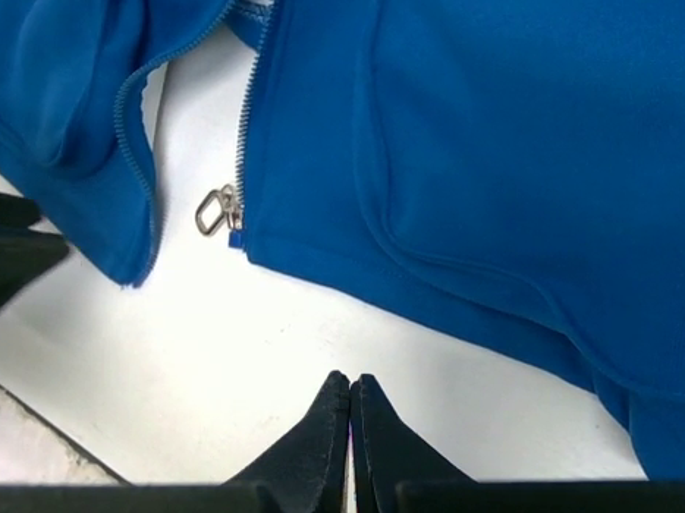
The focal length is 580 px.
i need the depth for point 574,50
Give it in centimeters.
It's roughly 17.5 cm from the lens.
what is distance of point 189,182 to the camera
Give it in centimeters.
Approximately 29.8 cm.
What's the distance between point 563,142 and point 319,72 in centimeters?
That's roughly 11.1 cm.
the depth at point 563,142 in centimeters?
Roughly 17.8 cm.
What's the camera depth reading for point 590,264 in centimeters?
Close to 17.4 cm.
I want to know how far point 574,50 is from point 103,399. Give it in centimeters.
Somewhere around 29.7 cm.
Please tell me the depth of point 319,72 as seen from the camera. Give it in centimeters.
About 24.5 cm.
